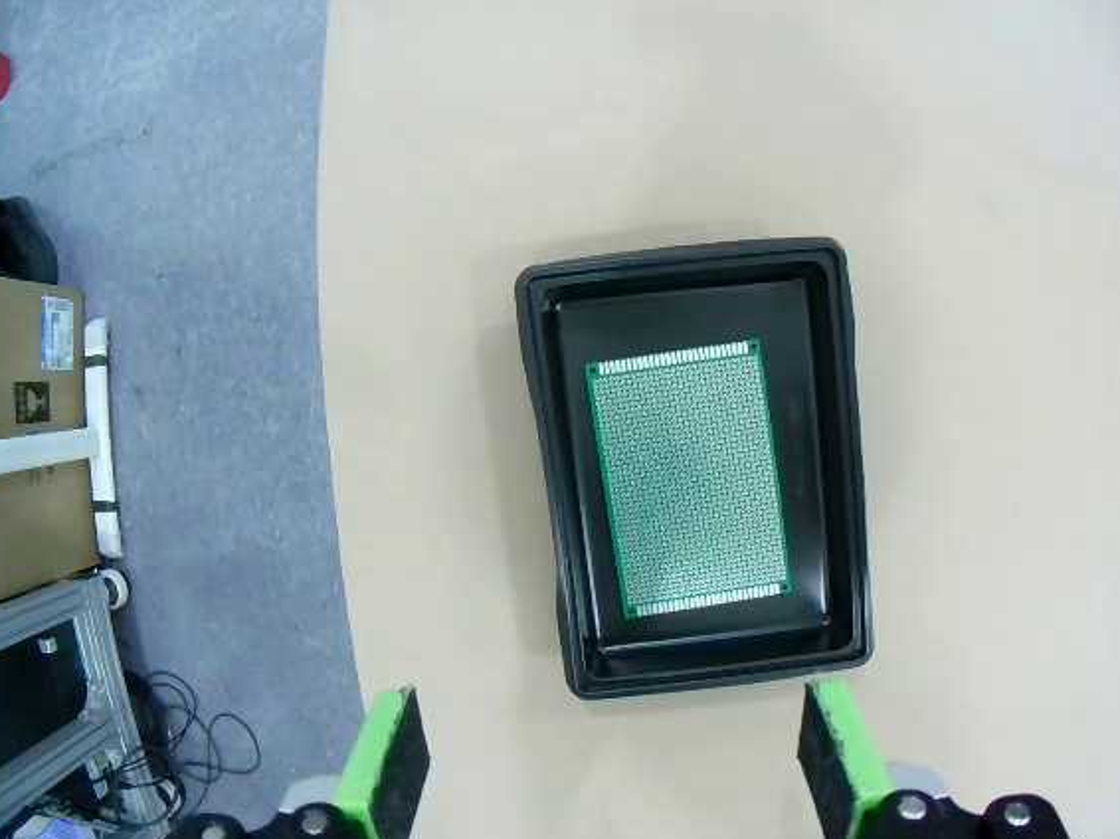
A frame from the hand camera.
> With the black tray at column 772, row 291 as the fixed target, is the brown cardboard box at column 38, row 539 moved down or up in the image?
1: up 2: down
1: up
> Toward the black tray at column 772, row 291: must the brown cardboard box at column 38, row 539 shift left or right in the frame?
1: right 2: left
1: right
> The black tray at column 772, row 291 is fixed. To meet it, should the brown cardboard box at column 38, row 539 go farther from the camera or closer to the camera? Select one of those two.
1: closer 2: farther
1: closer
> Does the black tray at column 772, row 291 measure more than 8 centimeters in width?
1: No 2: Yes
2: Yes
